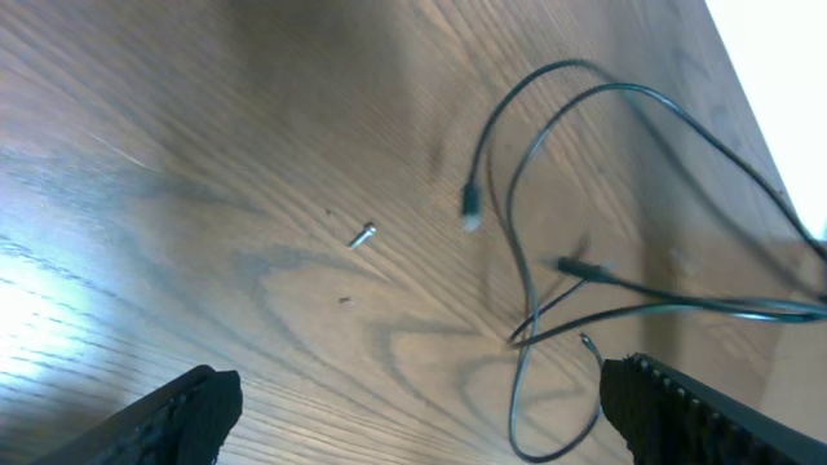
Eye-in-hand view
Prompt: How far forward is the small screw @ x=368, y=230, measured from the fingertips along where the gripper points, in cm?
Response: 20.5 centimeters

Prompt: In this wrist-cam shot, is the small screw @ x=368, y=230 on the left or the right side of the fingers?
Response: left

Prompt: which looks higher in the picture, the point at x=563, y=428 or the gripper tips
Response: the gripper tips

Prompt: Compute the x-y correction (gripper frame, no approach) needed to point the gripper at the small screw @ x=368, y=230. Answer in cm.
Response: 3.4 centimeters left, then 6.0 centimeters down

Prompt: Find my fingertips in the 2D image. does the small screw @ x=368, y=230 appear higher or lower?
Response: higher

